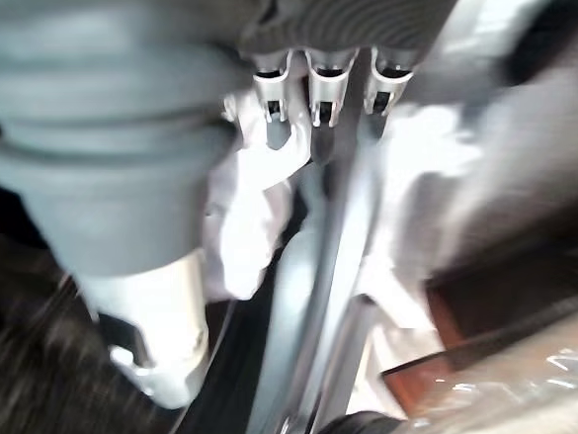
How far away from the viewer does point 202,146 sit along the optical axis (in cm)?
6.4

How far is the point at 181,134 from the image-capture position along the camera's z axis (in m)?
0.061

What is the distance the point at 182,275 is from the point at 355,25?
68 mm

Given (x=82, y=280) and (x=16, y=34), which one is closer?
(x=16, y=34)

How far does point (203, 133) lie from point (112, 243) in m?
0.031

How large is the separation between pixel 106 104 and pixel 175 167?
0.016 m

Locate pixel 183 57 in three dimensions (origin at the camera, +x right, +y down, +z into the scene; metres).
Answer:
(-0.017, -0.026, 0.052)

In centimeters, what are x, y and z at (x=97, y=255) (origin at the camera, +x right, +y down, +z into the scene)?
(-4.2, 0.9, 6.8)

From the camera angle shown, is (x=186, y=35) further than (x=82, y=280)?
No

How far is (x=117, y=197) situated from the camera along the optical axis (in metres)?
0.061

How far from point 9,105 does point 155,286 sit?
0.045m

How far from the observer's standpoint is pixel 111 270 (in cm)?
7.1

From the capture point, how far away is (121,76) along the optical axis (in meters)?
0.050

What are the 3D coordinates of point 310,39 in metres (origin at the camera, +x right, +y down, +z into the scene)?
(0.004, -0.035, 0.063)

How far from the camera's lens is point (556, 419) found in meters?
0.149

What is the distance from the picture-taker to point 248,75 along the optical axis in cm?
6.4

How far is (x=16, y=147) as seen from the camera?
0.055m

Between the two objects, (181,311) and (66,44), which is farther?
(181,311)

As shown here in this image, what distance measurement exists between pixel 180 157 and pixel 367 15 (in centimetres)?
4.5

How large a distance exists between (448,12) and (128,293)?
9.4 centimetres

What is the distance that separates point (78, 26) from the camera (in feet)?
0.143
